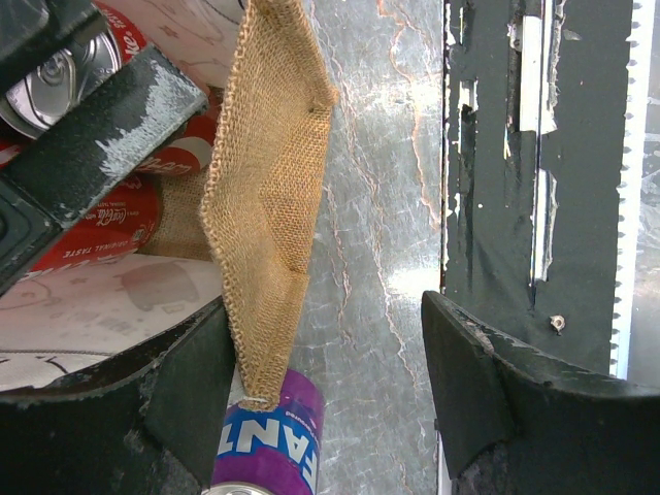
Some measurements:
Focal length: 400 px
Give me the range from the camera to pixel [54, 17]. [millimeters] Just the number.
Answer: 85
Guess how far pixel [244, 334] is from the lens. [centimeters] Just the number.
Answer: 13.0
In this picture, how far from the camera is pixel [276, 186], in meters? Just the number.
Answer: 0.205
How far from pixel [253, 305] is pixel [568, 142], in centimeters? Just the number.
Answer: 22.7
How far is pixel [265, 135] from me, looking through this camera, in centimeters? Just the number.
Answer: 15.8
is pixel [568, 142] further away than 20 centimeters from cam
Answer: yes
